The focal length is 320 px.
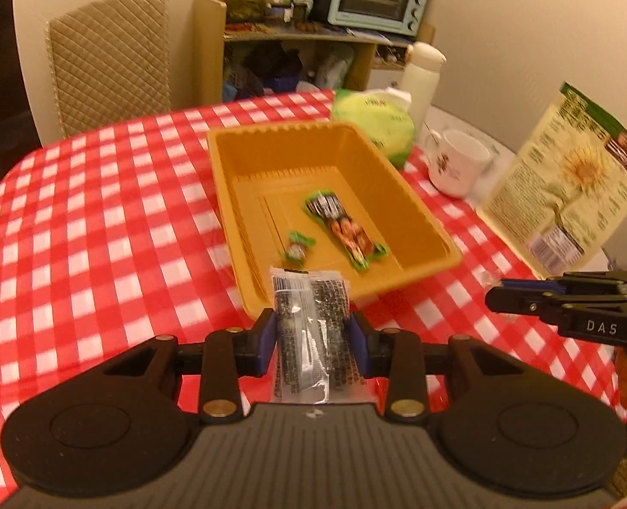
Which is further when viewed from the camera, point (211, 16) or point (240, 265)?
point (211, 16)

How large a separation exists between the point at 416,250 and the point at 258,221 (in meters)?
0.186

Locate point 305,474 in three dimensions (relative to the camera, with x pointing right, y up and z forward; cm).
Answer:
(-0.1, -3.7, 4.4)

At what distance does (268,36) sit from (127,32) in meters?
0.478

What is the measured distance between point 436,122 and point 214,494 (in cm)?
78.2

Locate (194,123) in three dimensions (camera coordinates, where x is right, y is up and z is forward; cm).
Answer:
(-20.9, 22.6, 49.8)

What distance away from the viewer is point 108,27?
2.173 feet

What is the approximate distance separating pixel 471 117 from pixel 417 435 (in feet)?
4.476

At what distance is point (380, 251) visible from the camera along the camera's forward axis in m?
0.356

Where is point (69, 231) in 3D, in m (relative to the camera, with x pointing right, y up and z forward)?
(-0.307, 0.024, 0.316)

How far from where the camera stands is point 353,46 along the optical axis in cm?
107.0

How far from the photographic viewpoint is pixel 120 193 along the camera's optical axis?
1.206 ft

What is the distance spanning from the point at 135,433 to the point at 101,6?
1162mm

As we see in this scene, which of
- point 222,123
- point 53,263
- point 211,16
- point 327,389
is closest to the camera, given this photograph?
point 327,389

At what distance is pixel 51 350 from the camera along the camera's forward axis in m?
0.226

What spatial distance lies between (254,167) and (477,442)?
42.2cm

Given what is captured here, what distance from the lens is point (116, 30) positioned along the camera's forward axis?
68.6cm

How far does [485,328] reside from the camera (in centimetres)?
32.8

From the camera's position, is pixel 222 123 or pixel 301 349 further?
pixel 222 123

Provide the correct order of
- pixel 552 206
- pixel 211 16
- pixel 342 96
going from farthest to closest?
pixel 211 16
pixel 342 96
pixel 552 206

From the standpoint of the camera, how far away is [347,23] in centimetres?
96.3

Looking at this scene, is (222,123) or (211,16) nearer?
(222,123)

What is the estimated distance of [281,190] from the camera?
418 mm
